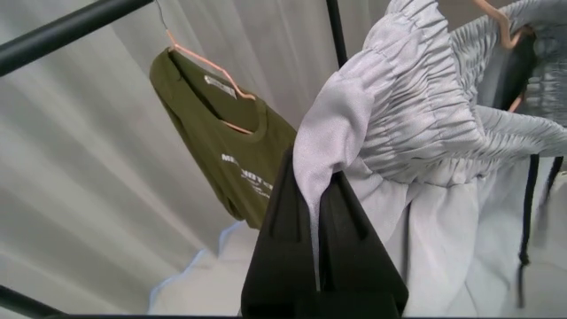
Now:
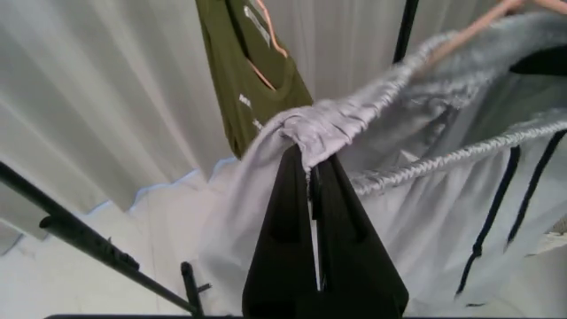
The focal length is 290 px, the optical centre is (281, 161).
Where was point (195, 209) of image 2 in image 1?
[213, 289]
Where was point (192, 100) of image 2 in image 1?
[178, 182]
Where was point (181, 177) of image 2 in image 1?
[190, 262]
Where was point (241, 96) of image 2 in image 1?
[223, 155]
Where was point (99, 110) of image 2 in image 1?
[91, 222]
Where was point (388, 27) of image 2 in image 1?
[329, 60]
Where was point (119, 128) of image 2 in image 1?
[115, 234]
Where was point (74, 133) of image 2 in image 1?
[72, 254]
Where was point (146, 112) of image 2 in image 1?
[137, 208]
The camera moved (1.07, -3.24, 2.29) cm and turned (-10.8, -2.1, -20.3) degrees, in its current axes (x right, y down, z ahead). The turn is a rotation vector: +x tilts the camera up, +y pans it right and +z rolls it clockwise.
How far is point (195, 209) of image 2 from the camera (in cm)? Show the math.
Same point in image 1: (213, 289)
Lens distortion: small
With the camera's turn undone = (213, 289) rotated by (10.8, 2.1, 20.3) degrees = (199, 201)
Shift in y = 201 − 209 = -8 px, too small to triangulate
Depth by eye ≈ 135.2 cm
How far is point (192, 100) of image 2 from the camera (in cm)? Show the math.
Same point in image 1: (178, 182)
Lens distortion: small
With the camera's turn undone = (178, 182) rotated by (10.8, 2.1, 20.3) degrees = (197, 93)
Shift in y = 93 − 100 = -7 px, too small to triangulate
Depth by eye ≈ 116.1 cm
